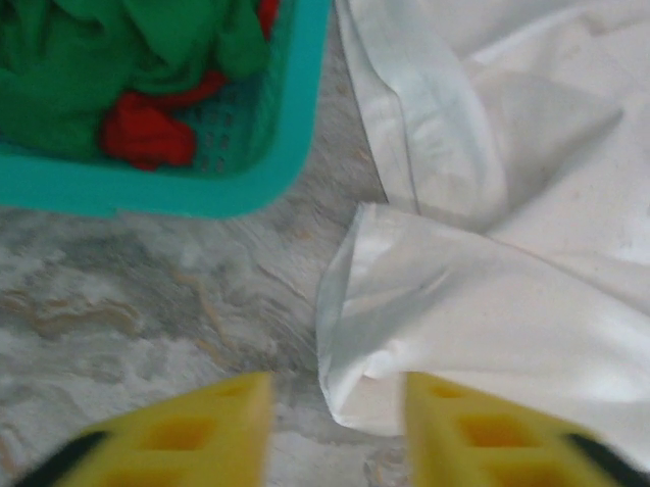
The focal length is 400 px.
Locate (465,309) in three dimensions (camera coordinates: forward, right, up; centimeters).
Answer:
(24.6, 8.7, -4.1)

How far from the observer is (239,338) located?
0.750 feet

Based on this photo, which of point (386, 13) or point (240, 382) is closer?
point (240, 382)

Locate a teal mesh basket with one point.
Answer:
[153, 188]

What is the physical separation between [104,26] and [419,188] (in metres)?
0.188

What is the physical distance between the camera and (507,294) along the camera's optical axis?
250 millimetres

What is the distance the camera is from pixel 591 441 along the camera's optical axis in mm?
61

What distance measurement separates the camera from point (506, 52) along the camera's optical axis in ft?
0.924

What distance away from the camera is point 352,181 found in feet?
0.828

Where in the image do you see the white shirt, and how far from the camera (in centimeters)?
[479,305], 24.7 centimeters

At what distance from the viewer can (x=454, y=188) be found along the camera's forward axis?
0.850 ft

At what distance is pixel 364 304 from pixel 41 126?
19.3 centimetres

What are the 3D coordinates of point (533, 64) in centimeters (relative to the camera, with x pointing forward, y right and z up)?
(28.2, 14.9, 12.8)

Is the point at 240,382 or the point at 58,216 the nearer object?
the point at 240,382

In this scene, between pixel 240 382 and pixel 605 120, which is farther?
pixel 605 120

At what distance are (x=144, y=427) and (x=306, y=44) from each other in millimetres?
136

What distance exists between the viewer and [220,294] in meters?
0.232

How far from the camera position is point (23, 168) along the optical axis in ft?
0.427
